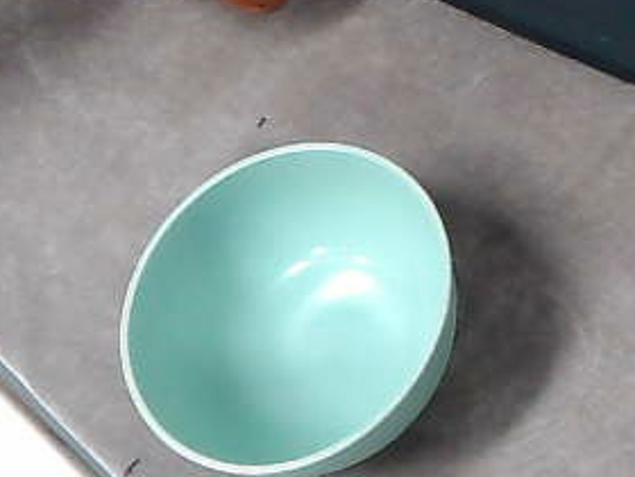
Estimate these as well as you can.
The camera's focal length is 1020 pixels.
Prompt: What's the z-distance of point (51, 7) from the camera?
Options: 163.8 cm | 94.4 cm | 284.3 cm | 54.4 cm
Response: 54.4 cm

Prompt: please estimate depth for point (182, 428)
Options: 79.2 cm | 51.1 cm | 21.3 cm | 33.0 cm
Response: 33.0 cm

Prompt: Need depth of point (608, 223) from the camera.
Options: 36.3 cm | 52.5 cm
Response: 36.3 cm

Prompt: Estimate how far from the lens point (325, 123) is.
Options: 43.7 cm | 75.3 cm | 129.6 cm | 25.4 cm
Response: 43.7 cm

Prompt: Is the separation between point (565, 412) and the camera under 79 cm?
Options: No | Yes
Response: Yes

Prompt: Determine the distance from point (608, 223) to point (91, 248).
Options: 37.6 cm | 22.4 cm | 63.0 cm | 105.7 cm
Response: 22.4 cm

